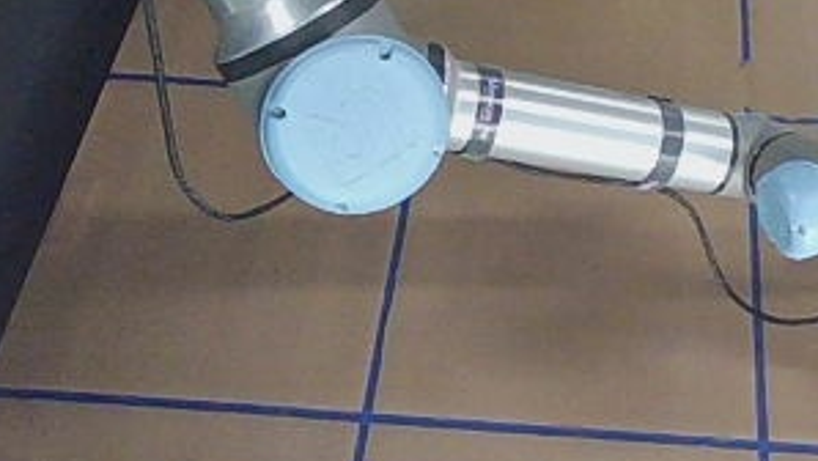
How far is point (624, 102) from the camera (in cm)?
86.3
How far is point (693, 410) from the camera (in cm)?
102.9
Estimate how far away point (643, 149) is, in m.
0.857
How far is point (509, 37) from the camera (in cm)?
131.0
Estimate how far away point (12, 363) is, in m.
1.056
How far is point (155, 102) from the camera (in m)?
1.251
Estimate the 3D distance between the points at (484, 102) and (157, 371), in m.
0.510
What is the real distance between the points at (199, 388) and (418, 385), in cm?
22.5
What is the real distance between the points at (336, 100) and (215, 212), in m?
0.620
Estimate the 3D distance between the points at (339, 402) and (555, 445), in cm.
22.5
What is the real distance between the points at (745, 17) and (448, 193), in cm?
46.4
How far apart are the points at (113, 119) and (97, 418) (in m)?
0.377
